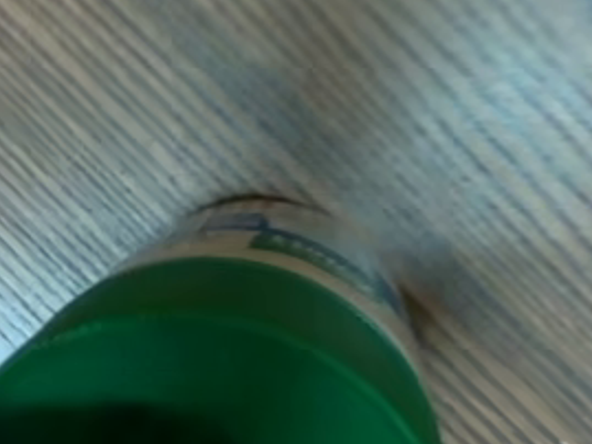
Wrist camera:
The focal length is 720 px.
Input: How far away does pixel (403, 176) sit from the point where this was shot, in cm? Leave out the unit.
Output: 16.1
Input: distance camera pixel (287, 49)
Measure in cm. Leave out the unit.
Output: 15.8
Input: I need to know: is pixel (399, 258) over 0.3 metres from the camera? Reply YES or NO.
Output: NO
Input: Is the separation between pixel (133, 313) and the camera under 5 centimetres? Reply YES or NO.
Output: NO
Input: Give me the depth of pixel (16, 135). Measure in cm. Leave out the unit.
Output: 16.6
